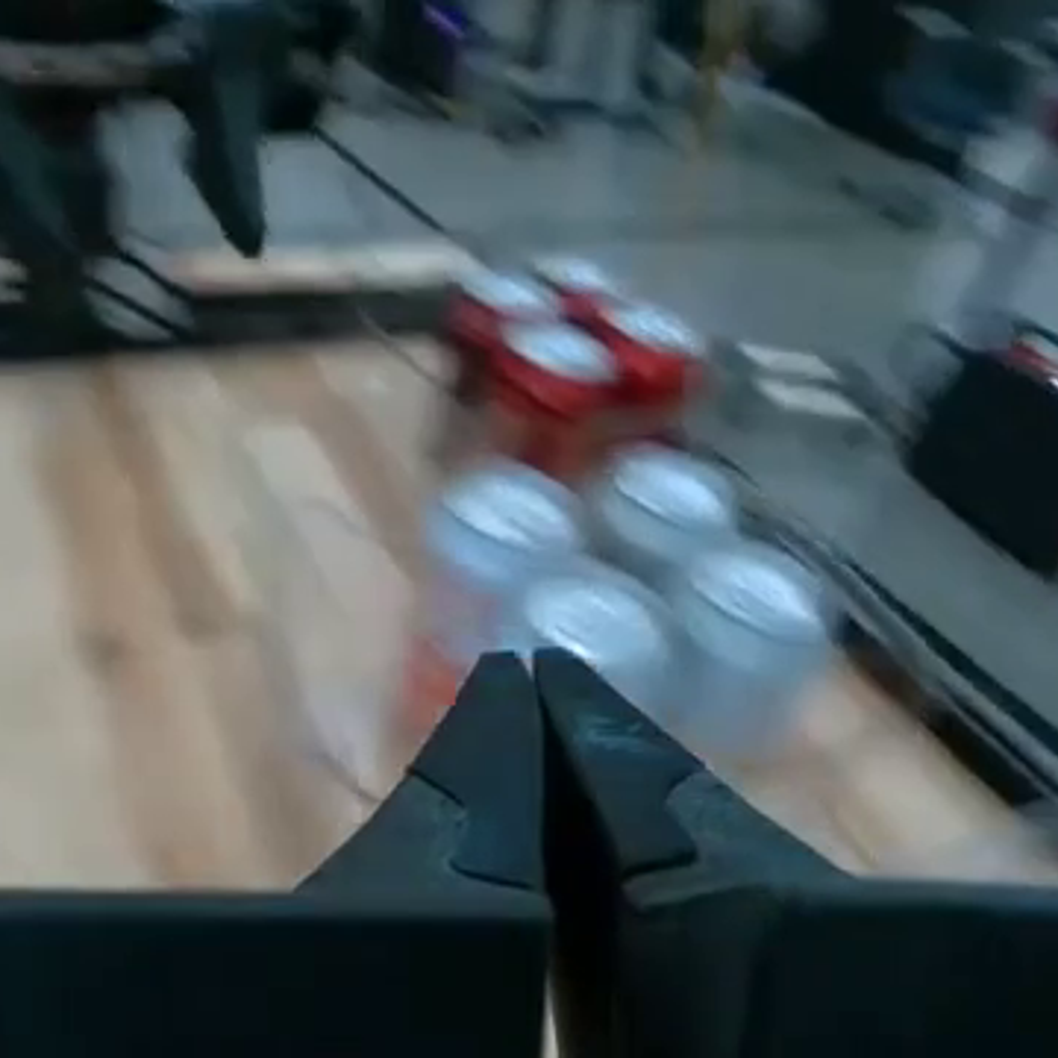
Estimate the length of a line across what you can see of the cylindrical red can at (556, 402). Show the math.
Physical size ≈ 6.6 cm
Opposite edges: (487, 389), (609, 412)
Apparent size = sqrt((609 - 487)^2 + (412 - 389)^2) = 124 px
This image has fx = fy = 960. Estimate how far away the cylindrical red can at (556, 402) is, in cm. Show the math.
Distance from the camera = focal length * physical size / apparent size = 960 * 6.6 / 124 = 51.1 cm
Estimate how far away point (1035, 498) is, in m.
2.198
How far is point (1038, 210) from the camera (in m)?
3.060
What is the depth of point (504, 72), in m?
4.784
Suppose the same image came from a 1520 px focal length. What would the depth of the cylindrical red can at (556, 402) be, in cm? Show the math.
Distance from the camera = focal length * physical size / apparent size = 1520 * 6.6 / 124 = 80.9 cm
